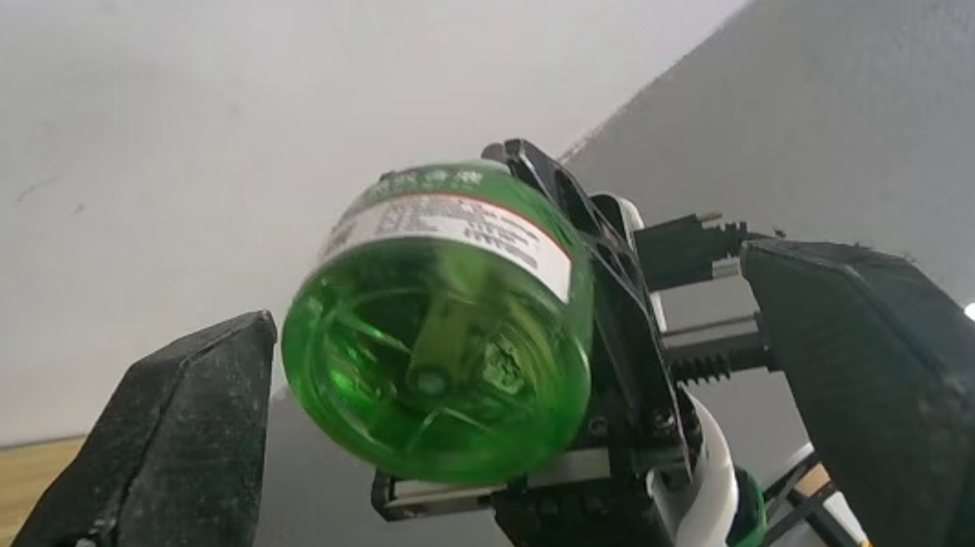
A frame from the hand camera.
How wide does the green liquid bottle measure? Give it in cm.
4.2 centimeters
